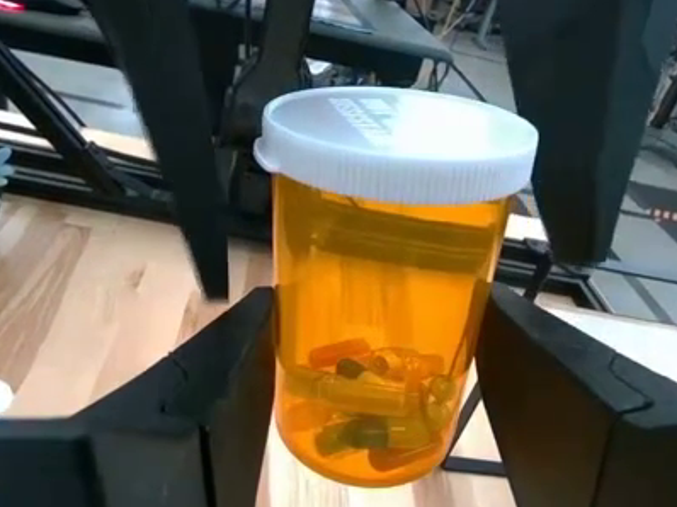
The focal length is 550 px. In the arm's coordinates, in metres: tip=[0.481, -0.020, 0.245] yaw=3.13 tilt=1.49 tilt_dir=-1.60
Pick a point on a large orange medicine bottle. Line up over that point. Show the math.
Large orange medicine bottle: at (392, 300)
Where the gripper would land: (371, 310)
Gap right in the picture: about -0.003 m
Gap up in the picture: about -0.018 m
Picture right, in the arm's axes = (cos(yaw), sin(yaw)) = (cos(3.13), sin(3.13)) = (-1.000, 0.012)
Picture up, in the arm's axes = (-sin(yaw), cos(yaw)) = (-0.012, -1.000)
Move = gap right * picture right + gap up * picture up = -0.003 * (-1.000, 0.012) + (-0.018) * (-0.012, -1.000) = (0.003, 0.018) m
New position = tip + move = (0.481, -0.020) + (0.003, 0.018) = (0.484, -0.002) m
Distance to move = sqrt(0.003^2 + 0.018^2) = 0.018 m
Lined up before the move (within 0.02 m)? 0.018 < 0.02, so yes
